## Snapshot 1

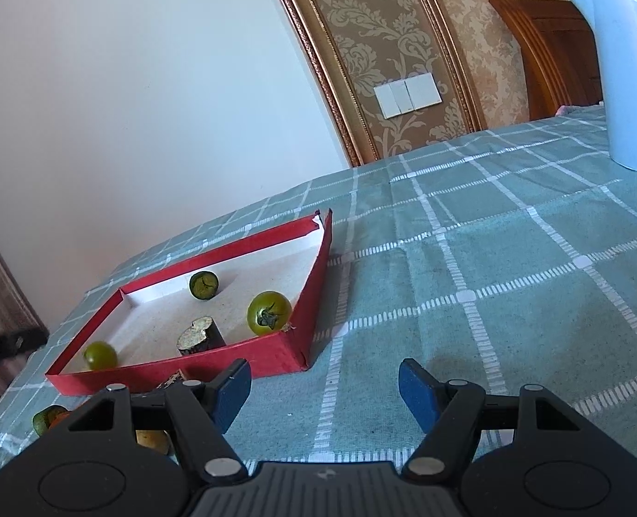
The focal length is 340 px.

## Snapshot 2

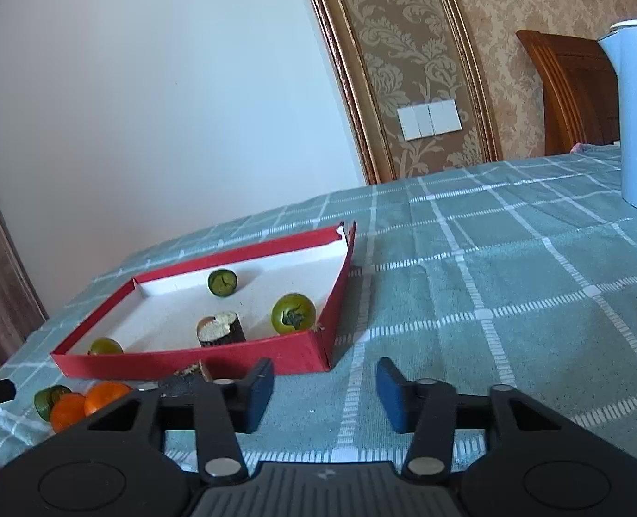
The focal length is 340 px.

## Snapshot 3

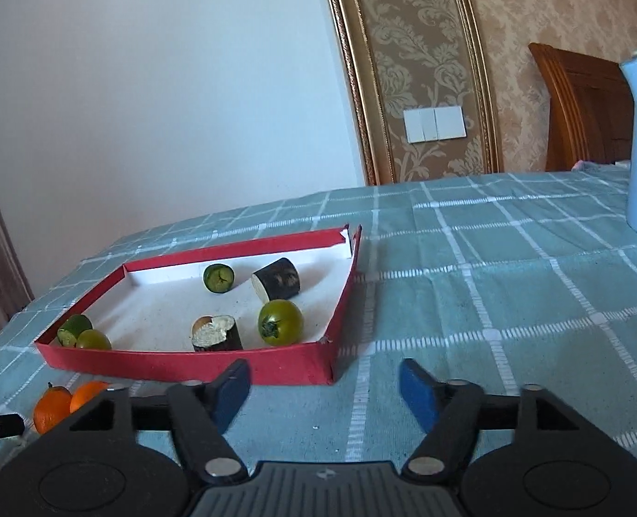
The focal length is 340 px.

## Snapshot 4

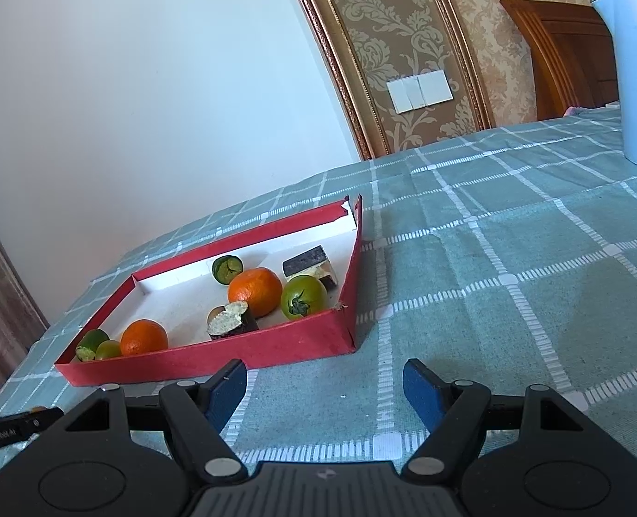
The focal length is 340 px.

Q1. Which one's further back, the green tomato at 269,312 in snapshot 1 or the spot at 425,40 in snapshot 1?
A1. the spot at 425,40 in snapshot 1

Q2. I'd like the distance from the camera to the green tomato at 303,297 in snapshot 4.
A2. 227 mm

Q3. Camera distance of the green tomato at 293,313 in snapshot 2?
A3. 240 mm

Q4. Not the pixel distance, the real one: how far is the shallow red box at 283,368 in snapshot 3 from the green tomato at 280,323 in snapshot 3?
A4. 39 mm

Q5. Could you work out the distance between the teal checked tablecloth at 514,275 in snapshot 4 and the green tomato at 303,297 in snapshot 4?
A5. 142 mm

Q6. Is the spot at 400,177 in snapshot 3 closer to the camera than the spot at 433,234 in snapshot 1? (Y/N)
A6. N

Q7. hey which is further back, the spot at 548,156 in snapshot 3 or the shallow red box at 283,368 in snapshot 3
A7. the spot at 548,156 in snapshot 3

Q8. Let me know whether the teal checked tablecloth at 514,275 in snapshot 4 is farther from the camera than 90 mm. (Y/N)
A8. Y

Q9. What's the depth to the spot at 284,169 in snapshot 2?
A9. 925 mm

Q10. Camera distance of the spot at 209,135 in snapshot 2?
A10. 875 mm

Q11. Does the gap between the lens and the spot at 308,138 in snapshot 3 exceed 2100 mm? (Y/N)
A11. N

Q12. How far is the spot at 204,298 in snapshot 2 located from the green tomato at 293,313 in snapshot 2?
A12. 172 mm

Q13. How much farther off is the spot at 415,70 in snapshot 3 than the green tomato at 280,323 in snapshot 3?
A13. 539 mm

